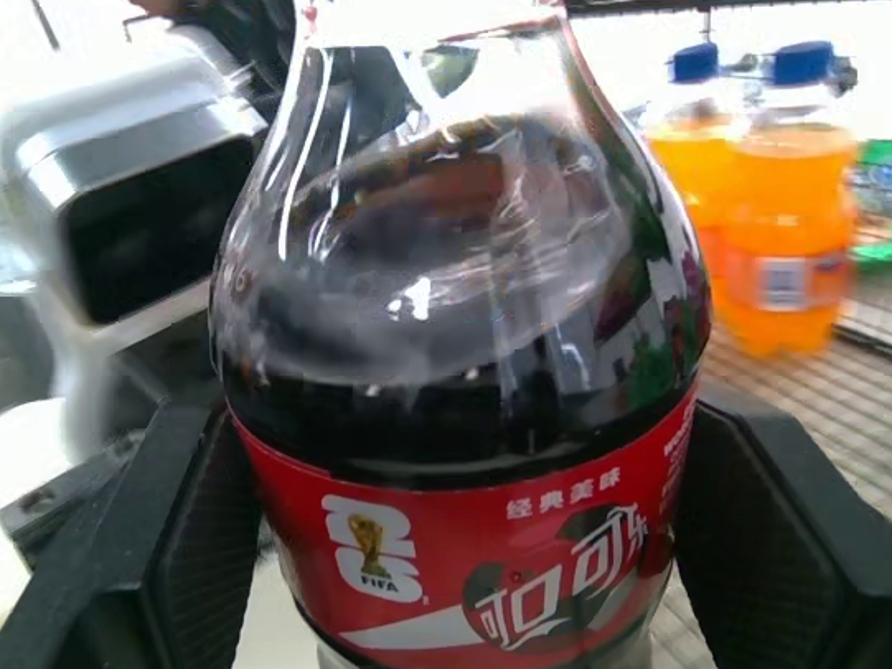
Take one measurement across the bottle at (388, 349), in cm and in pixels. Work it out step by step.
Physical span: about 5.1 cm
Opposite edges: (213, 349), (701, 349)
Span in pixels = 701 - 213 = 488 px
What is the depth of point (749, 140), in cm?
32.2
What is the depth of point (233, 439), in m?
0.07
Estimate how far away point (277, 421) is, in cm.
6.4
